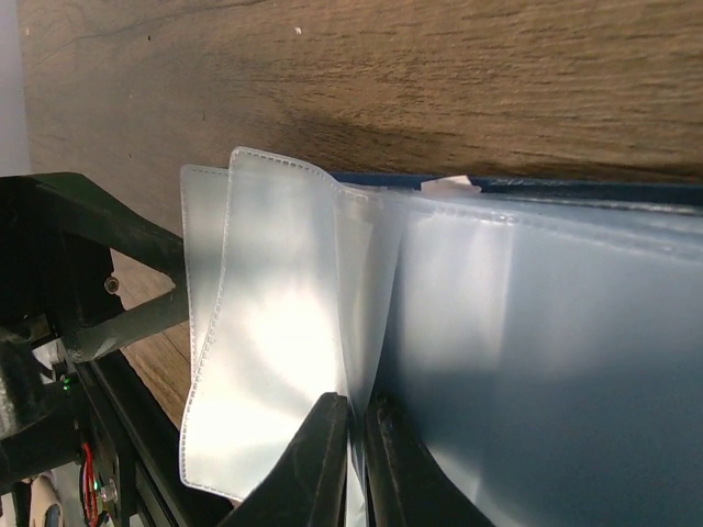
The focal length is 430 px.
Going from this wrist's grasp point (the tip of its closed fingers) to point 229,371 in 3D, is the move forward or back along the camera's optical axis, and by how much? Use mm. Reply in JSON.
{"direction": "forward", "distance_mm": 29}

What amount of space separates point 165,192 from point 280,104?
92 millimetres

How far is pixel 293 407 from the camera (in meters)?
0.11

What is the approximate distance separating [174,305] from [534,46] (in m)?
0.11

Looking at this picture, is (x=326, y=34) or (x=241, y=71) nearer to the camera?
(x=326, y=34)

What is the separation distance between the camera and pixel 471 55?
75 mm

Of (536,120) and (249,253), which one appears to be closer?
(536,120)

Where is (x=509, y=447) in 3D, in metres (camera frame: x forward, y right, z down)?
(0.076, 0.029, 0.033)

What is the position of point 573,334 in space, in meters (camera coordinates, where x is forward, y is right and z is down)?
(0.066, 0.035, 0.011)

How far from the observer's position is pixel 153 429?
0.25 meters

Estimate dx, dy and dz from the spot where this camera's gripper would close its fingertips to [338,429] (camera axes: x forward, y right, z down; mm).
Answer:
(-20, -3, -5)

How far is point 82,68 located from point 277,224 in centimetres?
24.5

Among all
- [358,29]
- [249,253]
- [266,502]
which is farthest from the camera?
[249,253]

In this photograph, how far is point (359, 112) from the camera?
3.79 inches

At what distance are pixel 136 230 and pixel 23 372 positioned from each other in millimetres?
61

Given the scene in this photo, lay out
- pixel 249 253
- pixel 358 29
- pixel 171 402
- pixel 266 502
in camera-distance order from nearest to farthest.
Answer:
pixel 266 502, pixel 358 29, pixel 249 253, pixel 171 402

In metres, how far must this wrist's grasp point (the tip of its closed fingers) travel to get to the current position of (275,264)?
0.04

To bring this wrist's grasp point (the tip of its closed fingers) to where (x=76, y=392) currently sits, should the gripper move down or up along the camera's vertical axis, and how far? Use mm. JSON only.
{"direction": "down", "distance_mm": 61}

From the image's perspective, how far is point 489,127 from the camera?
0.243 feet

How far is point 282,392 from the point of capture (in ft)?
0.37

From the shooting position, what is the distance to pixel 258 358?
118 mm

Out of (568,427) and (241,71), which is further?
(241,71)

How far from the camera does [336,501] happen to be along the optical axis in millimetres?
59

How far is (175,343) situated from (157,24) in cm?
13.7

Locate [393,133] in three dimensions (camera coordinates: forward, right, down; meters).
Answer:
(0.090, 0.009, -0.027)

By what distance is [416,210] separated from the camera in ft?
0.27
